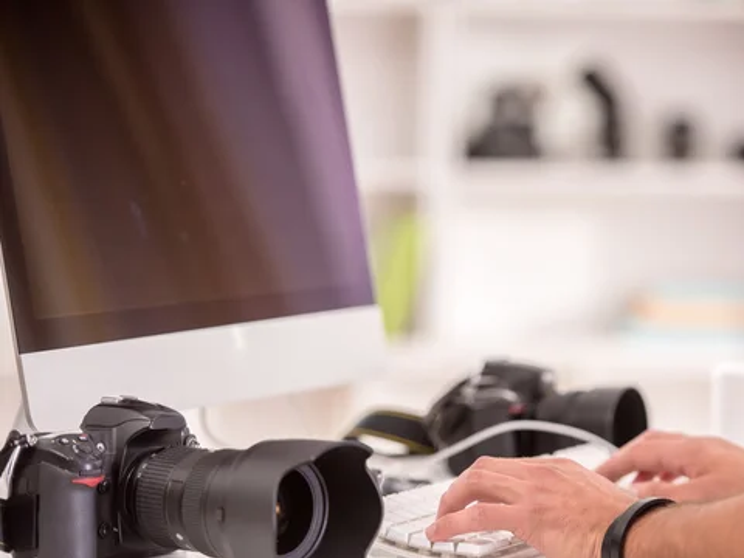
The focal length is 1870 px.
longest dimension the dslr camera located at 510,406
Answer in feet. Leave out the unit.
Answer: 0.9
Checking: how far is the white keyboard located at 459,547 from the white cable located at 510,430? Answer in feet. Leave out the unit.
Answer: 1.0
